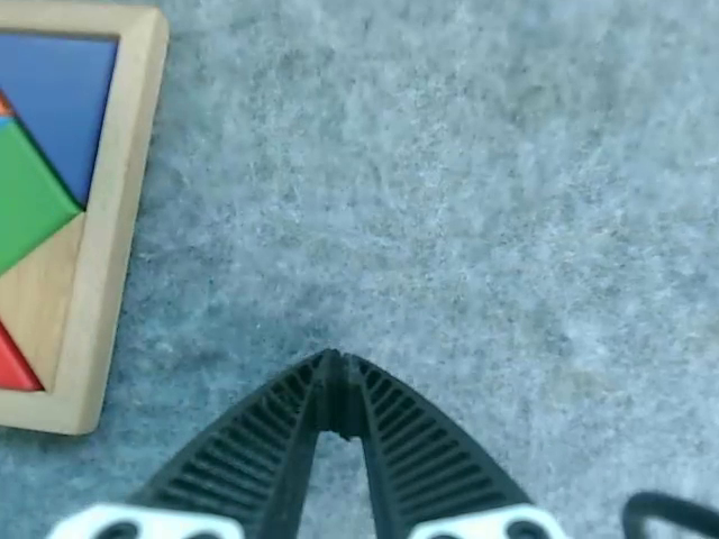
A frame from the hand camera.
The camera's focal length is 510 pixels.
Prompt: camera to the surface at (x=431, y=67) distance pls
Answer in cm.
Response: 14.5

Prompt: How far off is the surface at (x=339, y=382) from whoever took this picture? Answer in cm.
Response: 11.7

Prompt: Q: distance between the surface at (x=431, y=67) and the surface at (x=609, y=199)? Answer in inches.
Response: 2.4

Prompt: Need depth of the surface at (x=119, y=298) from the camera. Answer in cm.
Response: 14.0

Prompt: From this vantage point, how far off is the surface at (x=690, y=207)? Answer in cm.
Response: 13.5

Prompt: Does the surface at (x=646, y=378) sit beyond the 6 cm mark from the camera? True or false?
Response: true

